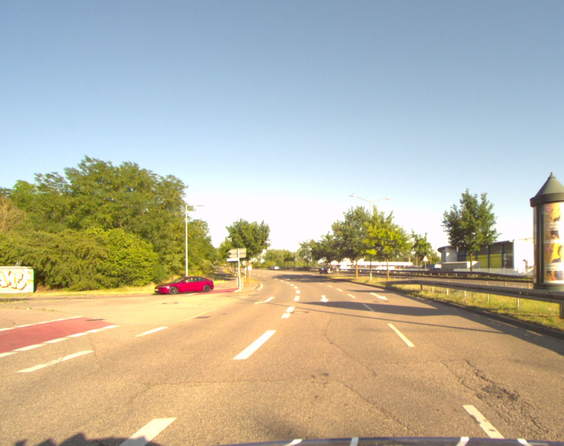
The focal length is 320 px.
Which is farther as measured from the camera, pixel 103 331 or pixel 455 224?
pixel 455 224

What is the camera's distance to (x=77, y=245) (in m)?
31.2

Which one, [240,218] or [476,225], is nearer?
[476,225]

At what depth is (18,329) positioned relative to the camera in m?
11.8

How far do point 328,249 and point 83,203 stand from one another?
32355mm

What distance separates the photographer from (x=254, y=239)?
131 ft

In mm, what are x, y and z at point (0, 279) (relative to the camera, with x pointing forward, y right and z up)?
(30091, -20809, -4706)

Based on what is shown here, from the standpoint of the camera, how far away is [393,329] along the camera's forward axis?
27.8ft

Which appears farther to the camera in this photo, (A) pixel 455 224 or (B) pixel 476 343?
(A) pixel 455 224

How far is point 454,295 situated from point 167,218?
32724mm

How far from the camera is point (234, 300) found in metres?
20.6

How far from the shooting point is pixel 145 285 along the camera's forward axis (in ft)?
115

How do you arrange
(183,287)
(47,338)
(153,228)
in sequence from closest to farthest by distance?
(47,338) → (183,287) → (153,228)

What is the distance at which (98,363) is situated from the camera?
23.1 ft

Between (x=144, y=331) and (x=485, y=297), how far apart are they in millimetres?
12313

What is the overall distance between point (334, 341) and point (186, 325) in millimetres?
6022

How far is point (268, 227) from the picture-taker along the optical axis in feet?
139

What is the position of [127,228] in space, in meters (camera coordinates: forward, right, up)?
(40.29, -15.97, -0.99)

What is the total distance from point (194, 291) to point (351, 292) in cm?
1371

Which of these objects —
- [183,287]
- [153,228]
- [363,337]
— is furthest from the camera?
[153,228]

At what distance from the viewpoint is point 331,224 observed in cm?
4457

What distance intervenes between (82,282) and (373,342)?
3088 cm

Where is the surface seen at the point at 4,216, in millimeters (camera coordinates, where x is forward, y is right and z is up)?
(47741, -31691, 107)
